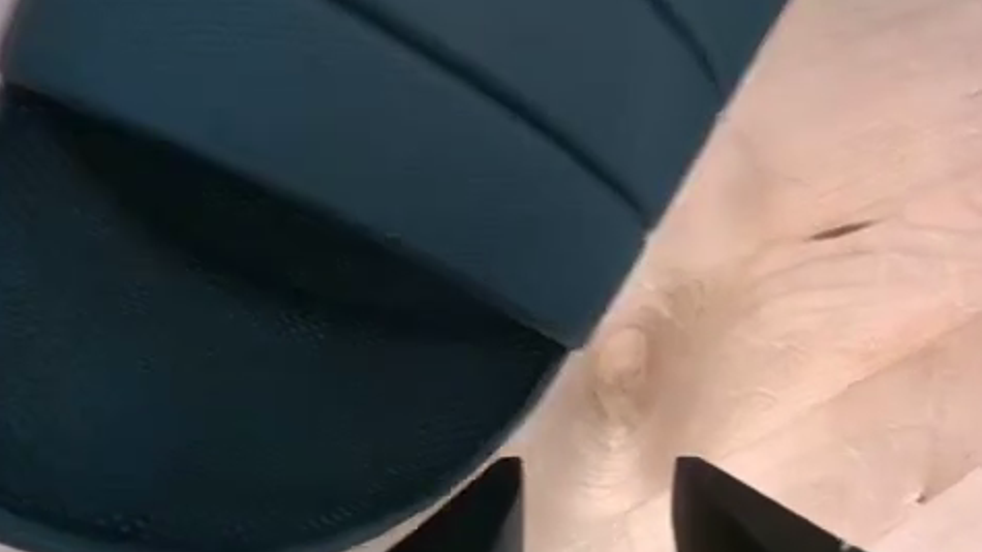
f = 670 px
Side of the gripper the black slide @ 249,120 is on (as seen in the image): left
To bring the strap @ 234,67 to the horizontal middle of the image, push it to the right.
